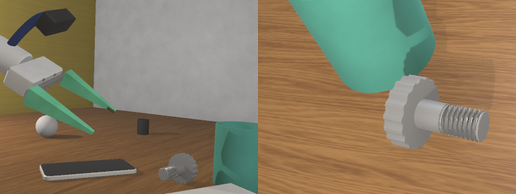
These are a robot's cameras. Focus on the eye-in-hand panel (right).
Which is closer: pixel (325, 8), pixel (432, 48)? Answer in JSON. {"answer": "pixel (325, 8)"}
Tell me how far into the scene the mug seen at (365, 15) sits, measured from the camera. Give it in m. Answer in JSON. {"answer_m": 0.29}
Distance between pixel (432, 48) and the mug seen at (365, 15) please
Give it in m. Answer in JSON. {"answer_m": 0.08}
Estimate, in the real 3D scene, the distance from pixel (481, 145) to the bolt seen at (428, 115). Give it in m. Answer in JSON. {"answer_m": 0.04}
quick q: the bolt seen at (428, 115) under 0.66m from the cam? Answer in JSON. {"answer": true}
